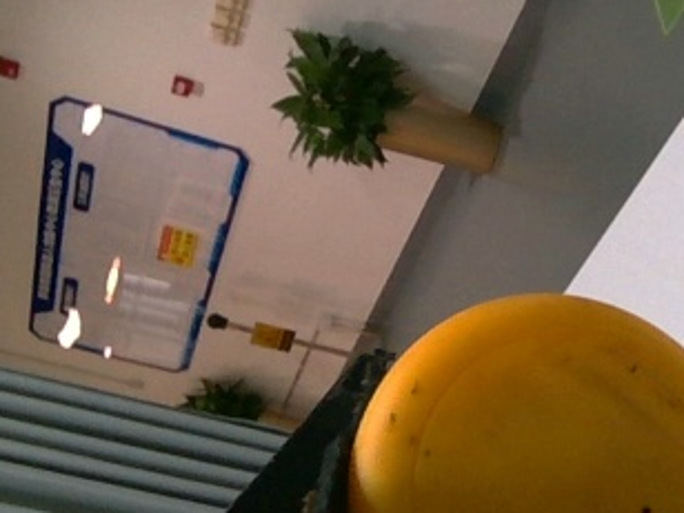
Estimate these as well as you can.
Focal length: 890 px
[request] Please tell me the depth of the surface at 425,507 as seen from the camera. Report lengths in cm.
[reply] Somewhere near 7.9 centimetres.
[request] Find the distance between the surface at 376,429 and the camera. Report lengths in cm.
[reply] The depth is 8.4 centimetres.
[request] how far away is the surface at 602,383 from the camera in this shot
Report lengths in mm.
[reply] The depth is 81 millimetres.
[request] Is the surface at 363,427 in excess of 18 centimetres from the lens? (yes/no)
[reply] No.
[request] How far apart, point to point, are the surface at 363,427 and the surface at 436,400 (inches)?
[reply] Close to 0.3 inches.
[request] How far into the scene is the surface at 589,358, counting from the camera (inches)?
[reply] Roughly 3.2 inches.
